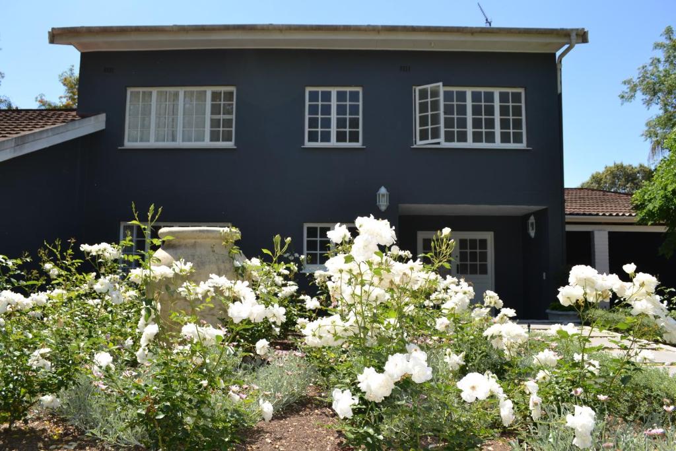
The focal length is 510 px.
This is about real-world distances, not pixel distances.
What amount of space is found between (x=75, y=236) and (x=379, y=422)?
30.8ft

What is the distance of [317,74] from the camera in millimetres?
10742

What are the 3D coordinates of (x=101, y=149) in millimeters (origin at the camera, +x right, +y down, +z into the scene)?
(-4988, -1604, 10750)

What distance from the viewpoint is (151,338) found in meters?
2.62

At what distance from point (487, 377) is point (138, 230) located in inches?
397

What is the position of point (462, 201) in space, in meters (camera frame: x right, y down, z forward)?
(2.56, -0.50, 10.47)

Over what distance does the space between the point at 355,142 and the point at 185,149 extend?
3.56m

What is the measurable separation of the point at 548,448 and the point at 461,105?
907cm

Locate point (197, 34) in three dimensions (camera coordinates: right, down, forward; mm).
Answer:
(-2897, -3934, 10453)

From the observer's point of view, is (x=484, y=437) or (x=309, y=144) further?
(x=309, y=144)

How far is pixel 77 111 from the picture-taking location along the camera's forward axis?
36.0ft

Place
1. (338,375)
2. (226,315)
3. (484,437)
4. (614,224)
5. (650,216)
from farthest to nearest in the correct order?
(614,224)
(650,216)
(226,315)
(338,375)
(484,437)

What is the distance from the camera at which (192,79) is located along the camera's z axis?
35.7ft

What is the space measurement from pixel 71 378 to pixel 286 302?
2696 millimetres

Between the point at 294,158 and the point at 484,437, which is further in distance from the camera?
the point at 294,158

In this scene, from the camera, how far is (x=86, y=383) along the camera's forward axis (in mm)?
3475

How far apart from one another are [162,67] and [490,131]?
7150 millimetres

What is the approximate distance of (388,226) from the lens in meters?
2.67

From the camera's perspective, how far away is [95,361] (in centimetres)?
306

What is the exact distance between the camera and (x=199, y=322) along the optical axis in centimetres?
343

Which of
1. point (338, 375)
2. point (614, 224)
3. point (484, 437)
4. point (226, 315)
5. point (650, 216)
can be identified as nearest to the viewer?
point (484, 437)

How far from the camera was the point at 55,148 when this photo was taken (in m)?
9.80

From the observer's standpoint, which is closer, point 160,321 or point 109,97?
point 160,321
